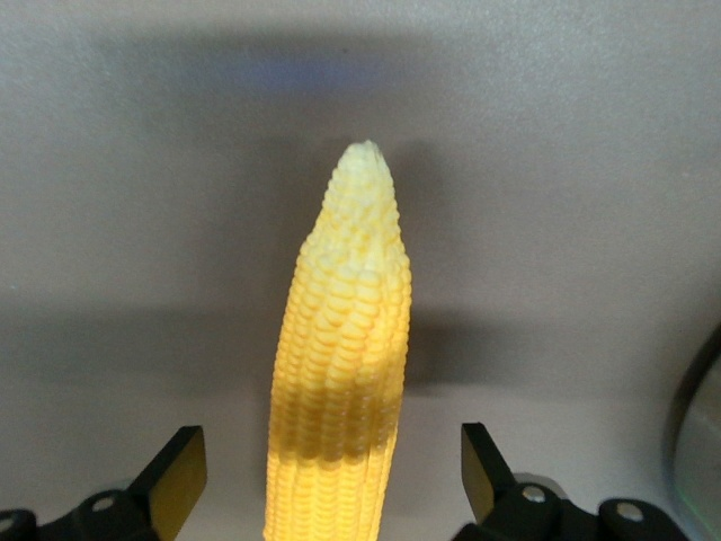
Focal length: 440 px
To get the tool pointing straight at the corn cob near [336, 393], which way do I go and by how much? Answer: 0.002 meters right; 0.027 meters up
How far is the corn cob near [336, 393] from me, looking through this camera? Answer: 0.132 meters
